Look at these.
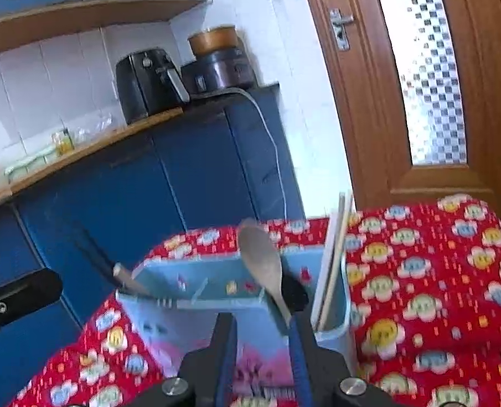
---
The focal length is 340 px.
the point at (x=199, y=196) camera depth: 1161 millimetres.
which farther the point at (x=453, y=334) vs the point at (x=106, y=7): The point at (x=106, y=7).
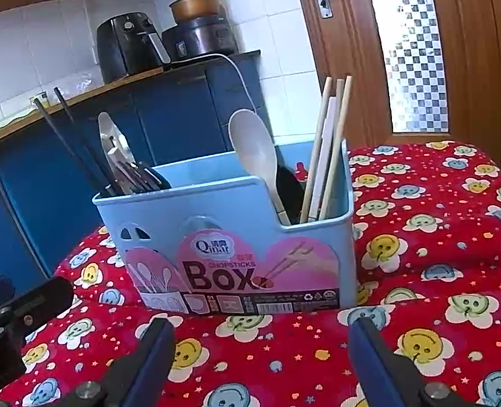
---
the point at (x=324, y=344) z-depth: 199 millimetres.
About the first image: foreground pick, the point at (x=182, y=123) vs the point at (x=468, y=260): The point at (x=468, y=260).
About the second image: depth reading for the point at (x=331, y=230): 206 millimetres.
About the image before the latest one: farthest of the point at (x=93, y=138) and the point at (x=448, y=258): The point at (x=93, y=138).
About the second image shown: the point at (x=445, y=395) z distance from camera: 64 millimetres.
